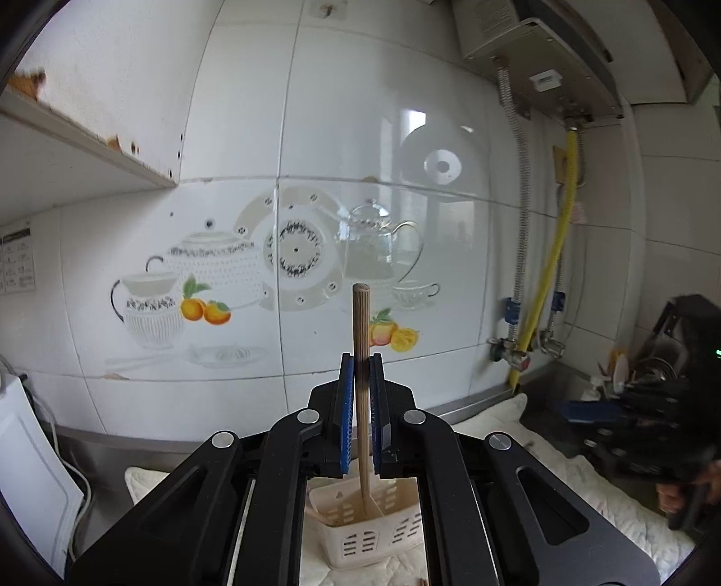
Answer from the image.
the point at <323, 197> z distance from camera (cm): 32.3
nearer the camera, the point at <270, 185> or the point at <536, 437>: point at <270, 185>
d(the point at <323, 197>, the point at <536, 437>) (cm): 63.2
range the point at <193, 431> to the point at <257, 350> (cm): 17.7
measured depth of the point at <257, 350> (cm): 33.1
depth of the point at <478, 118> (cm): 37.6
d(the point at <478, 118>, the point at <458, 295>) (cm): 30.8
